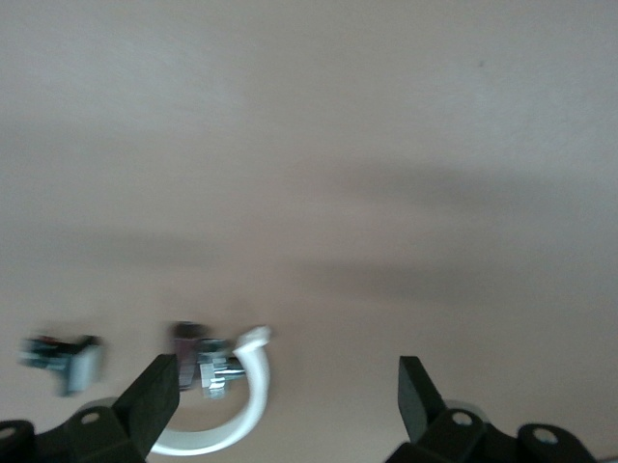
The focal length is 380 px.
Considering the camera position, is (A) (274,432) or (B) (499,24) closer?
(B) (499,24)

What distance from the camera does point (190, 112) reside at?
0.310 m

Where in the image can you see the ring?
(249,406)

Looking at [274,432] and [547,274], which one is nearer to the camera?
[547,274]

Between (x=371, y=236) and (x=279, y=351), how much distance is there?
149 mm

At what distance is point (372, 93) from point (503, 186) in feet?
0.485

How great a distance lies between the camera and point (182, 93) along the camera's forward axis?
0.305m

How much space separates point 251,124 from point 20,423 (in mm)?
260

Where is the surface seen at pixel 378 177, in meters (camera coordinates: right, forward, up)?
(0.059, 0.333, 0.051)

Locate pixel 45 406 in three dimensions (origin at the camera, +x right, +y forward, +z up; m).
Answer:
(-0.277, 0.387, -0.178)

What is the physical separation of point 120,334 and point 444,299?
1.058ft

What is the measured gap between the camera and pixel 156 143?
0.316 meters

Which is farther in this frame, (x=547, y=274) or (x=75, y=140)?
(x=547, y=274)

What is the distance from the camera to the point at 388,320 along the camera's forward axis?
1.229 feet

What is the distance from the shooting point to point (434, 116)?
1.047ft

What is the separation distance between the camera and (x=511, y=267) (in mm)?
364

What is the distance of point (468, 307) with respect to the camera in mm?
375

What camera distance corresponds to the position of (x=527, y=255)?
1.183 feet
